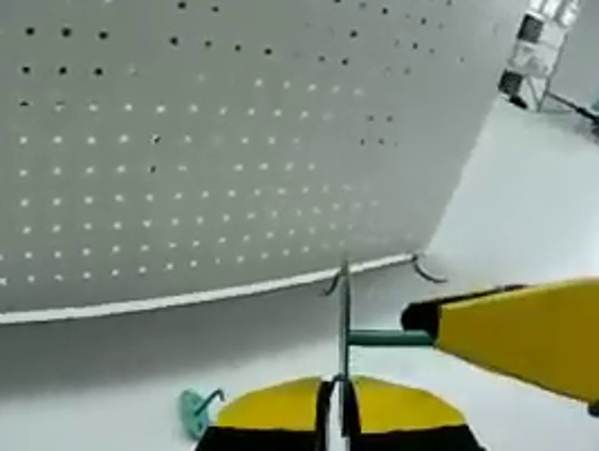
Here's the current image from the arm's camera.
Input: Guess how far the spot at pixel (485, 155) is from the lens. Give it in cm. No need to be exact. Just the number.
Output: 113
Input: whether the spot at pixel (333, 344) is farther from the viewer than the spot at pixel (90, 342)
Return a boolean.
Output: True
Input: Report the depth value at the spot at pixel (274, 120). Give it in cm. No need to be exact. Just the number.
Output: 39
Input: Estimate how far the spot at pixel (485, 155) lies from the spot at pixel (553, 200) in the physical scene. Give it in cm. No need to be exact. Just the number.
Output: 22
